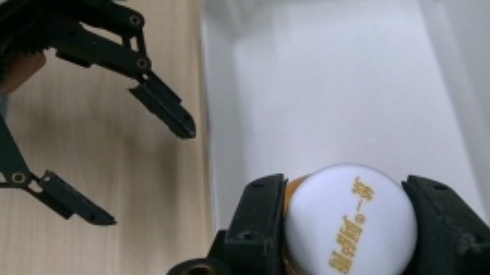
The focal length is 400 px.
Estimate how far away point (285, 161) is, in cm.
29.4
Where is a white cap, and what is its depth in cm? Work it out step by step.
Location: (350, 224)
Edge pixels: (285, 234), (415, 234)
Apparent span = 415 − 285 = 130 px
Real span ≈ 2.7 cm
Distance from the camera = focal length × real span / apparent span = 400 × 2.7 / 130 = 8.3 cm
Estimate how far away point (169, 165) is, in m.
0.294
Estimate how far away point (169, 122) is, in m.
0.224
